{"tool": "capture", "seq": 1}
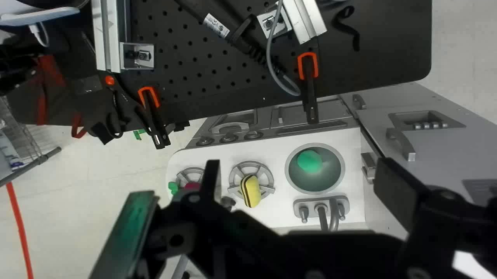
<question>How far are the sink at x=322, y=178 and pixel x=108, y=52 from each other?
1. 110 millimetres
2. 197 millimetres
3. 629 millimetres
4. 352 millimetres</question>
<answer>3</answer>
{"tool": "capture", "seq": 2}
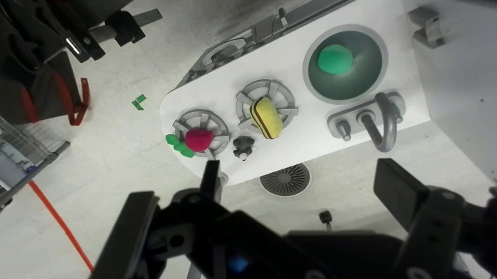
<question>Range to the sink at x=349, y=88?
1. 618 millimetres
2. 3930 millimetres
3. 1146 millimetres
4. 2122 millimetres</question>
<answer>1</answer>
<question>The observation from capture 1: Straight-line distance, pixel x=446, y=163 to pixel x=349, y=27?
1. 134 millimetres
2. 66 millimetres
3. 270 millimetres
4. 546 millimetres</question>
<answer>3</answer>
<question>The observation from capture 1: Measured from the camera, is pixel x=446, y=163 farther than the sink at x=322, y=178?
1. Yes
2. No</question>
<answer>2</answer>
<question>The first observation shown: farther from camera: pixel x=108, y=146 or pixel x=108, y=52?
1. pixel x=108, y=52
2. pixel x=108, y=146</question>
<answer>2</answer>
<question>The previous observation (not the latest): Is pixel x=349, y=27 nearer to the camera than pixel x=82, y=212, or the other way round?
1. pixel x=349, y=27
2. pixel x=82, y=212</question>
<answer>1</answer>
